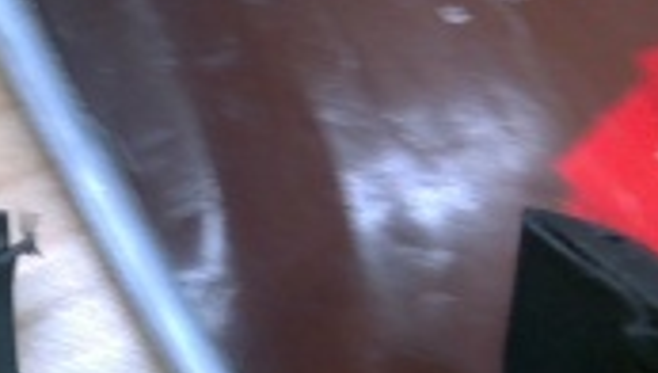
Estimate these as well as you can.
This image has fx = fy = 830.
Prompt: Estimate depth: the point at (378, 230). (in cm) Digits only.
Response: 11

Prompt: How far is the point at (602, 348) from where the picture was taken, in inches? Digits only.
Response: 3

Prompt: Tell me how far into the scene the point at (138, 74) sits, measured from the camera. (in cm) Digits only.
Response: 12

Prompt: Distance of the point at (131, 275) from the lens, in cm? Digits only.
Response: 11

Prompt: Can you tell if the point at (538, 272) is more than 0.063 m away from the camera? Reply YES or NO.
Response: YES.

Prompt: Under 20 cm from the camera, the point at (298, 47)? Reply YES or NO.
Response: YES.

